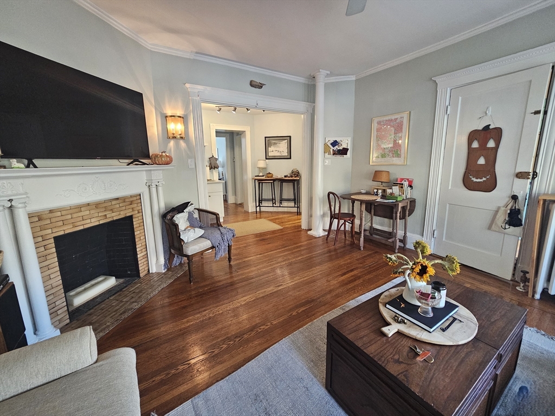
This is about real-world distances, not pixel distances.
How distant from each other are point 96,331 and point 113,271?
93cm

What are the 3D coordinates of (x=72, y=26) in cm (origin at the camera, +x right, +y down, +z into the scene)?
(-172, -152, 194)

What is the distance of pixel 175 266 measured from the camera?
3.01 meters

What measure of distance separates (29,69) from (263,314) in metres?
2.53

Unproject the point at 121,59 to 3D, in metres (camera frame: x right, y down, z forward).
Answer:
(-1.64, -1.56, 2.42)

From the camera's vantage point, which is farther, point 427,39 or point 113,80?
point 427,39

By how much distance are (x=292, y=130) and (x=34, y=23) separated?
15.7 feet

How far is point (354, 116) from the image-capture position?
158 inches

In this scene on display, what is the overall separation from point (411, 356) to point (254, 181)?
5430mm

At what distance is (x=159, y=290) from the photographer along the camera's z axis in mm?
2457

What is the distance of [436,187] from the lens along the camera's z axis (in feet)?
10.1

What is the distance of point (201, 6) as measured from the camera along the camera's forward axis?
212cm

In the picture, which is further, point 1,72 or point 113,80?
point 113,80

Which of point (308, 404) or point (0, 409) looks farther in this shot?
point (308, 404)

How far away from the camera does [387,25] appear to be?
8.08 ft

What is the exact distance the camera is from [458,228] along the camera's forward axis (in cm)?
292

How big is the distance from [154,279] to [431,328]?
266 cm

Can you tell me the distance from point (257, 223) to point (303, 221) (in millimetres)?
1035

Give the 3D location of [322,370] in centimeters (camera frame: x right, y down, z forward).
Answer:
(29, 105, 149)

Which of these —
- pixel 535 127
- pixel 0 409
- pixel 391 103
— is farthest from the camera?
pixel 391 103

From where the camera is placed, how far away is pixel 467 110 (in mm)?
2713

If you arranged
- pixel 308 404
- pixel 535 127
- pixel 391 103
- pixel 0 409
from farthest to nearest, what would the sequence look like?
pixel 391 103 → pixel 535 127 → pixel 308 404 → pixel 0 409

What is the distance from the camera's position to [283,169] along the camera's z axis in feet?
20.4
